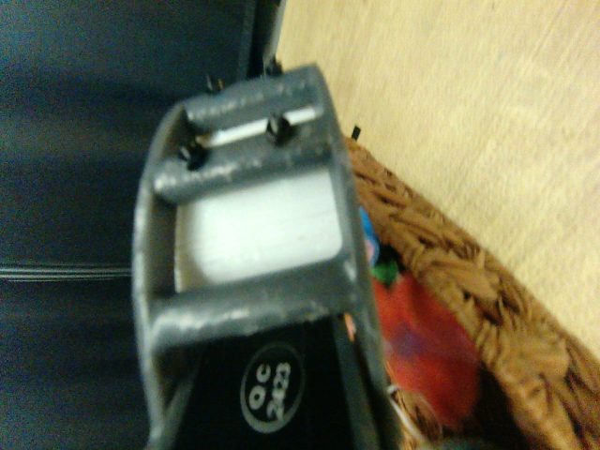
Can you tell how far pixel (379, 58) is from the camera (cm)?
23.7 centimeters

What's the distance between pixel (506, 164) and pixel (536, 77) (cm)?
4.3 centimeters

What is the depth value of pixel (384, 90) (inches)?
9.0 inches

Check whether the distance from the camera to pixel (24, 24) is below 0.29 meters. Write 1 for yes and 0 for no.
0

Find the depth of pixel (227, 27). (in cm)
45.6 centimeters

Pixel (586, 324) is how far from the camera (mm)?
111 millimeters

